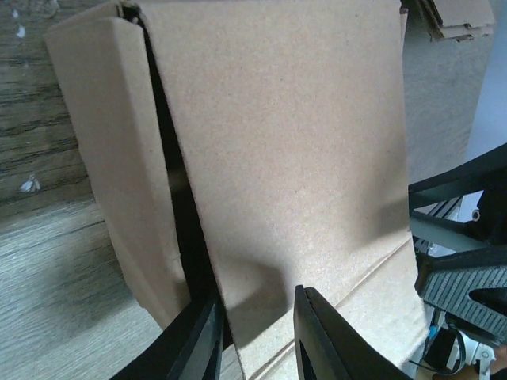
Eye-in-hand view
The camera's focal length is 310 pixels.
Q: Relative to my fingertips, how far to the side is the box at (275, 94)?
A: 0.4 centimetres right
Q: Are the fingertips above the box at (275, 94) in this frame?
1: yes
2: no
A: 2: no
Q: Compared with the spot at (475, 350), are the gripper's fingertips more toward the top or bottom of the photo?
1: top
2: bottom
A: 1: top
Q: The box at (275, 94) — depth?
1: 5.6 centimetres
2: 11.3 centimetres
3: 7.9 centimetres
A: 3: 7.9 centimetres
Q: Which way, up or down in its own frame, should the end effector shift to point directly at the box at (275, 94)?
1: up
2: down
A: 1: up
